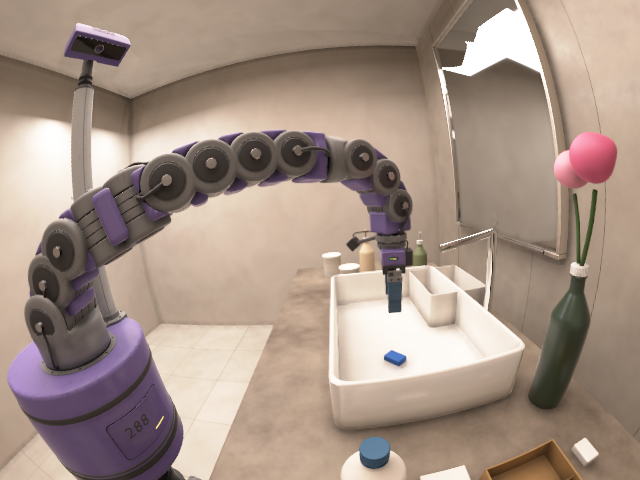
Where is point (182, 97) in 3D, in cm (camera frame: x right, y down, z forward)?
(-145.3, -150.6, 229.7)

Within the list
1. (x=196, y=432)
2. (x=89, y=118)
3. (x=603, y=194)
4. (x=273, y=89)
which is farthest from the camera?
(x=273, y=89)

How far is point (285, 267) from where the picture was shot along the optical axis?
257.2cm

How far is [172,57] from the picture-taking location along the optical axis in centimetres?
178.7

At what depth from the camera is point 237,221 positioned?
2.51 metres

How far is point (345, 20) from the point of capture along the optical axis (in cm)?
168.6

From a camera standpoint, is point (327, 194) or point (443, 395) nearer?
point (443, 395)

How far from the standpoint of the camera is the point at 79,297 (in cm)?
31.5

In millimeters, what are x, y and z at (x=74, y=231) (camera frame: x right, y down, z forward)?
(-358, -12, 275)

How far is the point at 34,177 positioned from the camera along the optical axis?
116.8cm

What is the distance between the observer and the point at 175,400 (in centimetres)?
150.1

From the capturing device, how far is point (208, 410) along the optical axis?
143.5 centimetres

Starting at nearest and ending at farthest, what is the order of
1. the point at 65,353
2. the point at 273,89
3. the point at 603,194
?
1. the point at 65,353
2. the point at 603,194
3. the point at 273,89

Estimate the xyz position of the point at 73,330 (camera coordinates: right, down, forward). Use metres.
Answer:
(-0.400, 0.147, 0.286)

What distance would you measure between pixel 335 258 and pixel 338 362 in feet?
2.55

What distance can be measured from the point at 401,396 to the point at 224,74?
290.8 cm

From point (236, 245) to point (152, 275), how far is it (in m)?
1.18

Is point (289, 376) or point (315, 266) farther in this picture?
point (315, 266)

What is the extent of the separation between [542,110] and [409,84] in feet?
5.63

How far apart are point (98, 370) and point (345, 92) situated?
2.59 meters

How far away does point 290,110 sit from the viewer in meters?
2.30

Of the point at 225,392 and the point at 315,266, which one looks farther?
the point at 315,266

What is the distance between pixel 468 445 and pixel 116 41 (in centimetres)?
110.1
